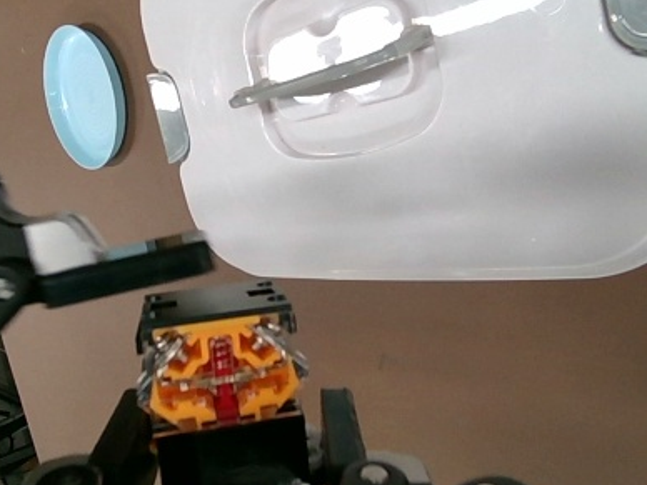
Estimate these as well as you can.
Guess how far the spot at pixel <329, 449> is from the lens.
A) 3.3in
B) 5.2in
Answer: B
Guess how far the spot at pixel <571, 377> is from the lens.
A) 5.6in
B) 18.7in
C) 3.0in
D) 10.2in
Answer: B
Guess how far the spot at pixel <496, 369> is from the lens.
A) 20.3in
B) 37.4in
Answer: A
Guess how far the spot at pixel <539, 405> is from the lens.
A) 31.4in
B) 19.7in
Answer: B
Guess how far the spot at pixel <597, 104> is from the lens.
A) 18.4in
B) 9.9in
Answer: B
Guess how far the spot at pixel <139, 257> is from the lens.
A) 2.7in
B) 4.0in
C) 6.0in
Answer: C
